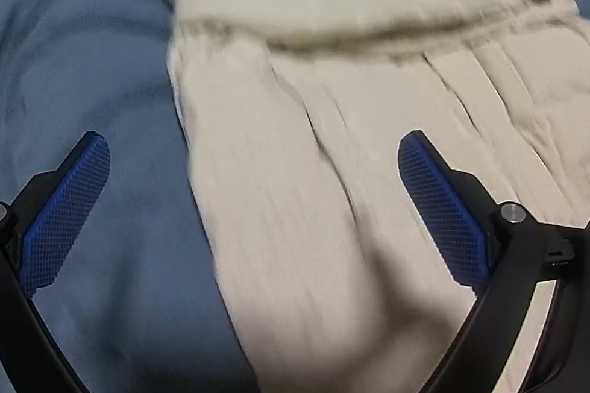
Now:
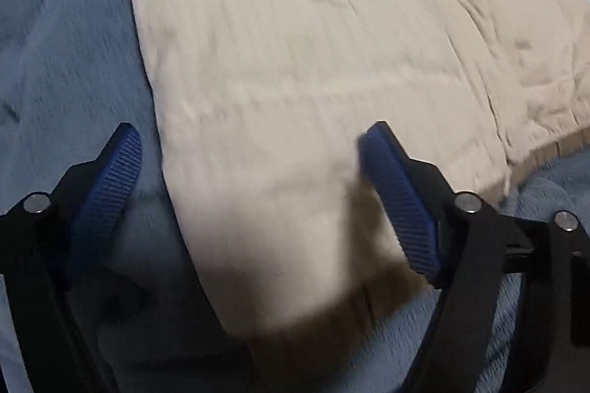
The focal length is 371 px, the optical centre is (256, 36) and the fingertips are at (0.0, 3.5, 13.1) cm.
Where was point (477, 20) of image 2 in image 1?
[542, 155]
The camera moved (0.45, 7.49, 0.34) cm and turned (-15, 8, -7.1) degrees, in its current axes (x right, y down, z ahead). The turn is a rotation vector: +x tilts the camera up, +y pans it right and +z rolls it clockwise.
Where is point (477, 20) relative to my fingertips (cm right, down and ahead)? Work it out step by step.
In image 1: (542, 155)
Lens distortion: too large to triangulate
Estimated depth: about 29.5 cm
Right of the camera: about 20.1 cm
Down from the camera: about -1.4 cm
From the fingertips = (right, down, depth) - fingertips = (20.1, -1.4, 29.5) - (0.0, 3.5, 13.1) = (20.1, -4.9, 16.4) cm
Between the fingers? no
